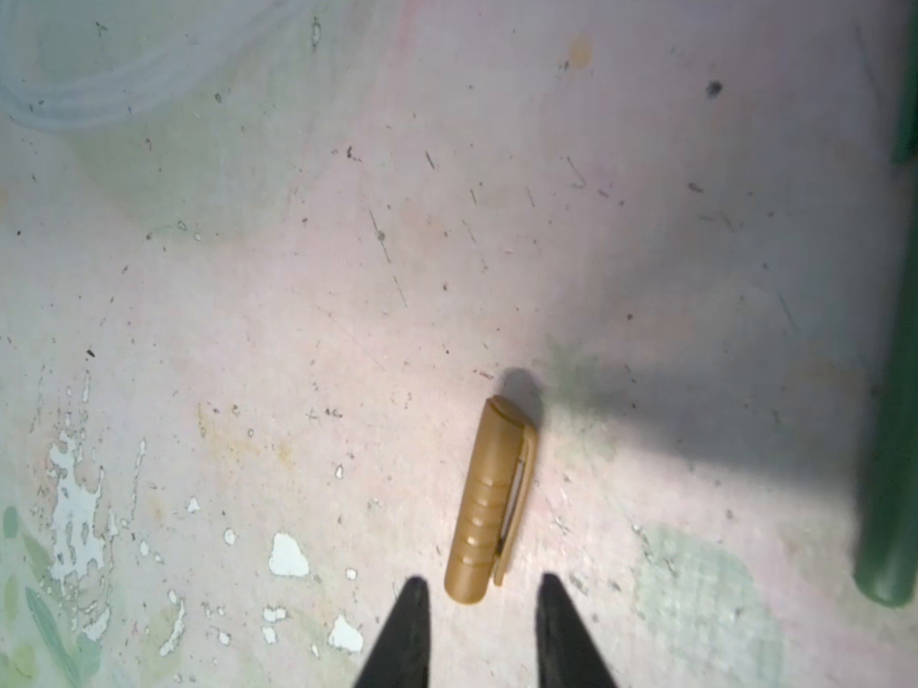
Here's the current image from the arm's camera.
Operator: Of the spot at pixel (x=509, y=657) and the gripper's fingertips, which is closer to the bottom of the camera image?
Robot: the spot at pixel (x=509, y=657)
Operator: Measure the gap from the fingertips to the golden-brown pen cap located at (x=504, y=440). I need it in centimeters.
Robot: 4 centimeters
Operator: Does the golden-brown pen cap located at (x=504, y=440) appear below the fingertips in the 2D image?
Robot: no
